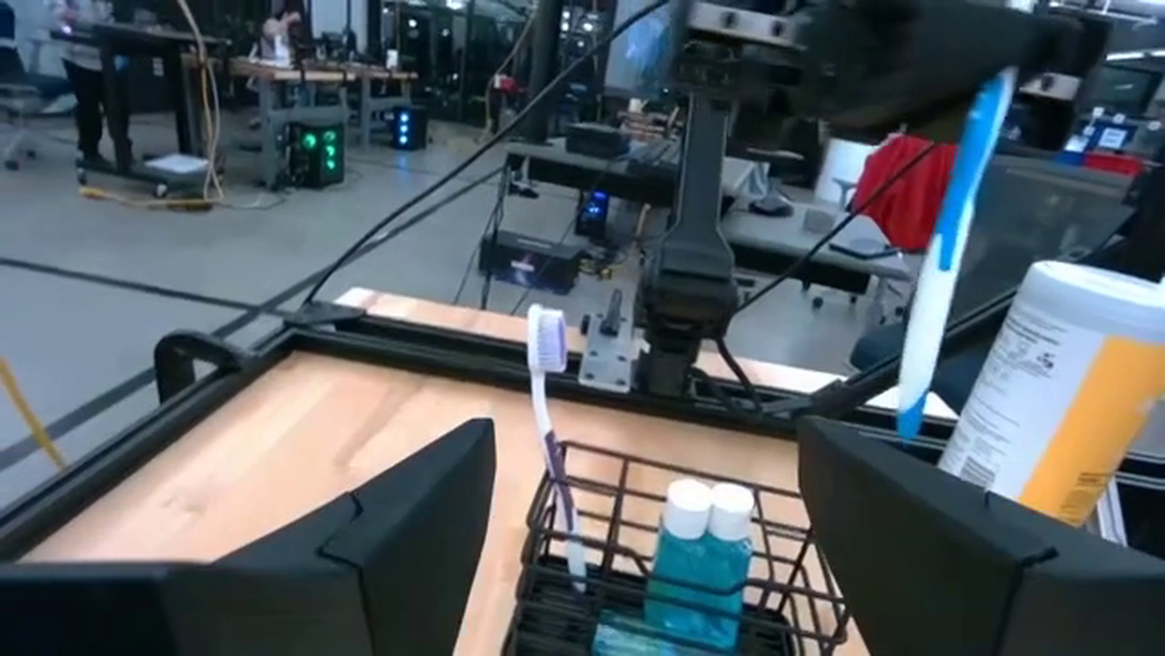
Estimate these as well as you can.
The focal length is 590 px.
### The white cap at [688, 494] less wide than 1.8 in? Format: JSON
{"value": true}

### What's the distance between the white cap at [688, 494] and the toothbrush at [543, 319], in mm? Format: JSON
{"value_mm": 120}

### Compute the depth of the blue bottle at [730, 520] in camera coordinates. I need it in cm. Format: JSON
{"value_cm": 29.4}

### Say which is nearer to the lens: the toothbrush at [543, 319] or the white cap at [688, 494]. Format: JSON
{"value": "toothbrush"}

